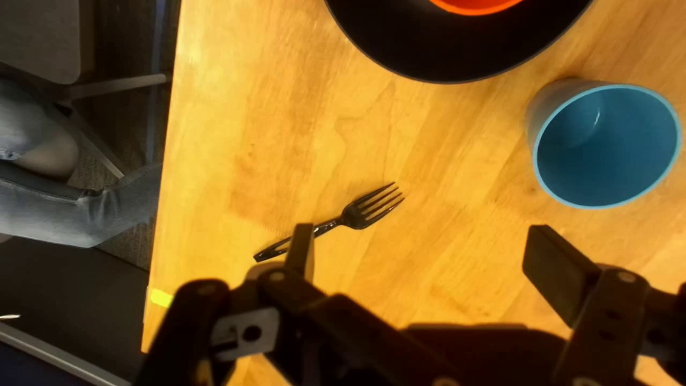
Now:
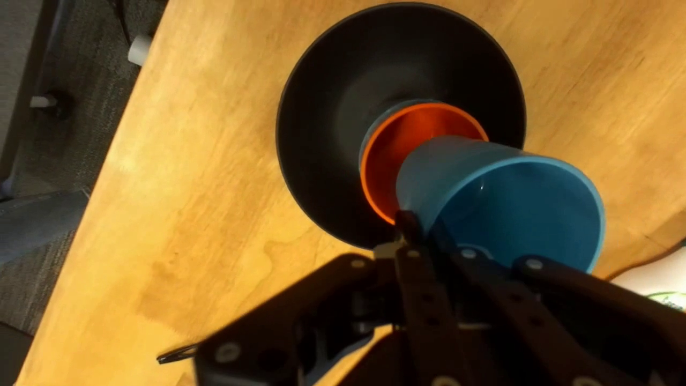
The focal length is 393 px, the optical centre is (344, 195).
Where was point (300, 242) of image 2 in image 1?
[371, 114]
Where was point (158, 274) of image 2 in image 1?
[240, 169]
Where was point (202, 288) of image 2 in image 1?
[282, 180]
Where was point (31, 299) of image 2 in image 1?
hidden
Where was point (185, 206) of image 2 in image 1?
[252, 91]
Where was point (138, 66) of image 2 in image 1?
hidden
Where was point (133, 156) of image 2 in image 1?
[198, 45]
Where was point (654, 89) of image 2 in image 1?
out of view
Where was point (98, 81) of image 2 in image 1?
hidden
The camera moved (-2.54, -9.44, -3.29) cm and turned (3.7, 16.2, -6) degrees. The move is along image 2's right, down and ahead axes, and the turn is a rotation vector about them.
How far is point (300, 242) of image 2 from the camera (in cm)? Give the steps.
Match in image 1: (371, 114)
Lens distortion: small
Without the rotation = (371, 114) rotated by (-3.7, -16.2, 6) degrees = (266, 136)
Disparity in y = 136 - 242 = -106 px
Pixels from centre = 136 - 195 = -59 px
Depth = (focal length · move down - pixels from centre · move ahead) / disparity = (393 · (-9.44) - (-59) · (-3.29)) / (-106) = (-3709.92 - 194.11) / (-106) = -3904.03 / (-106) = 36.8 cm
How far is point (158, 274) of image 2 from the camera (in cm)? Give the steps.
Match in image 1: (240, 169)
Lens distortion: small
Without the rotation = (240, 169) rotated by (-3.7, -16.2, 6) degrees = (111, 174)
Disparity in y = 174 - 274 = -100 px
Pixels from centre = 174 - 195 = -21 px
Depth = (focal length · move down - pixels from centre · move ahead) / disparity = (393 · (-9.44) - (-21) · (-3.29)) / (-100) = (-3709.92 - 69.09) / (-100) = -3779.01 / (-100) = 37.8 cm
